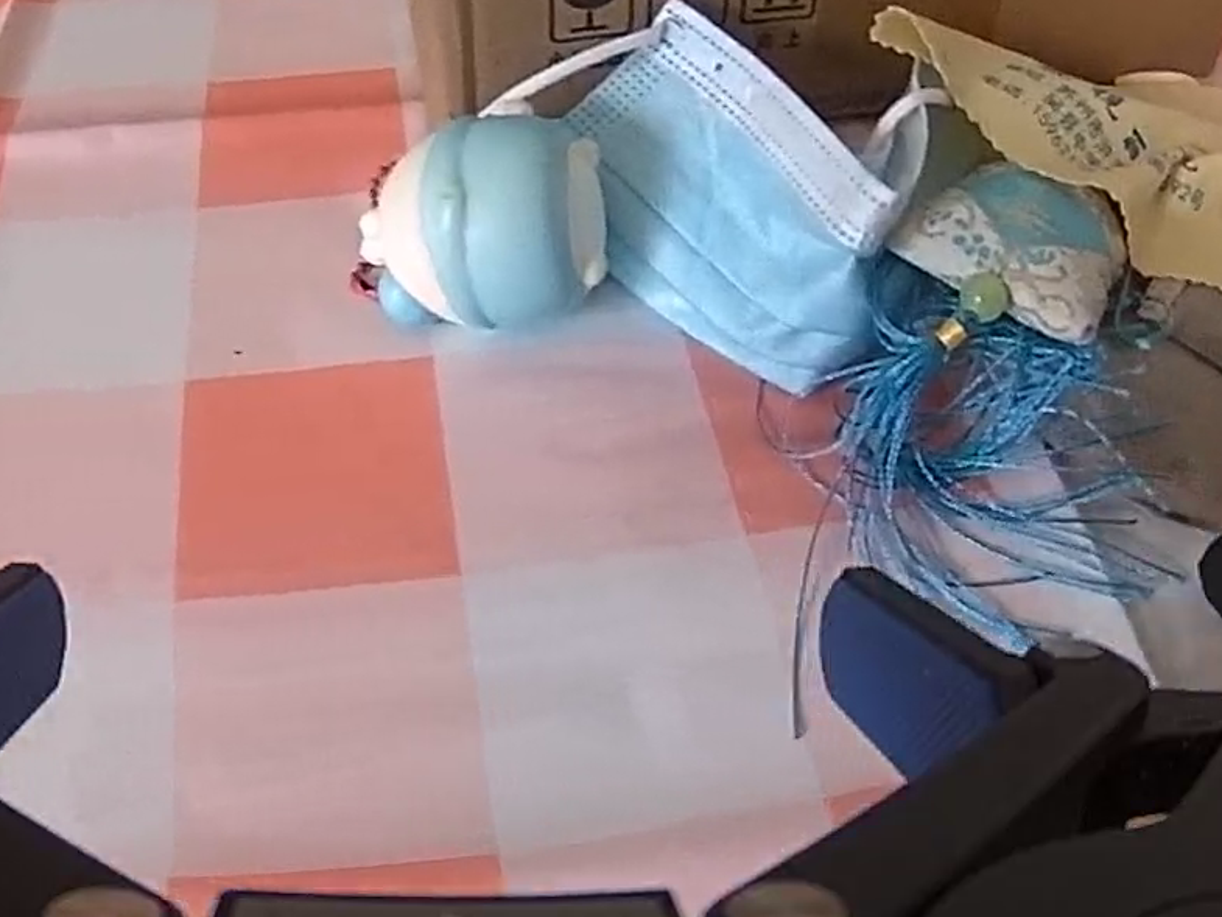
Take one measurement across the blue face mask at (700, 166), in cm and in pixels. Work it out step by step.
Real span ≈ 6.1 cm
Edges: (650, 307), (743, 47)
Span in pixels = sqrt((743 - 650)^2 + (307 - 47)^2) = 276 px
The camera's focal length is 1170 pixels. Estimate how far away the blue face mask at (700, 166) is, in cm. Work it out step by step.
Depth = focal length * real span / span in pixels = 1170 * 6.1 / 276 = 25.9 cm
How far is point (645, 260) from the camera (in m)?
0.250
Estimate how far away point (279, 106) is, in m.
0.315
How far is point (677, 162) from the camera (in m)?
0.252
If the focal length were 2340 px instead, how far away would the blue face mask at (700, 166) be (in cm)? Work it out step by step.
Depth = focal length * real span / span in pixels = 2340 * 6.1 / 276 = 51.7 cm
